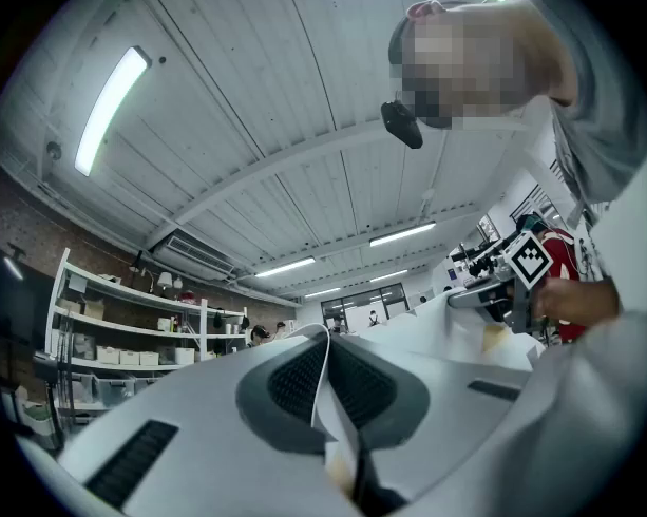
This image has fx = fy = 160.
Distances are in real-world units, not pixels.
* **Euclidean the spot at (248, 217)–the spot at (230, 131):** 1.2 m.
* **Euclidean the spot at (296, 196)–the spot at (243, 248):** 1.5 m.
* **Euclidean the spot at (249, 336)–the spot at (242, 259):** 1.6 m.
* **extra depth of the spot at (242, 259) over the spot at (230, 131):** 1.9 m.
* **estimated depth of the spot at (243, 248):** 2.7 m.
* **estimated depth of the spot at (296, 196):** 1.9 m.
